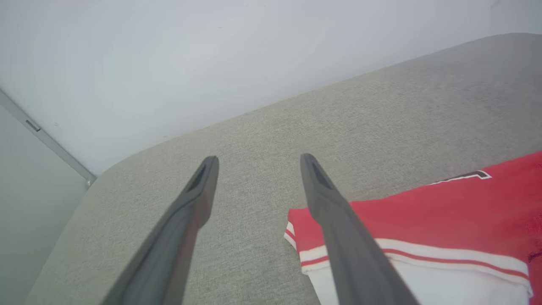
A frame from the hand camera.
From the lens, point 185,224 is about three inches away.
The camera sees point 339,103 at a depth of sixteen inches.
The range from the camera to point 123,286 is two inches.
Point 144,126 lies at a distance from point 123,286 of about twenty-six inches.
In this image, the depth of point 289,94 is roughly twenty-five inches.
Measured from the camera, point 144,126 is twenty-four inches away.
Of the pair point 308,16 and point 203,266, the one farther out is point 308,16.
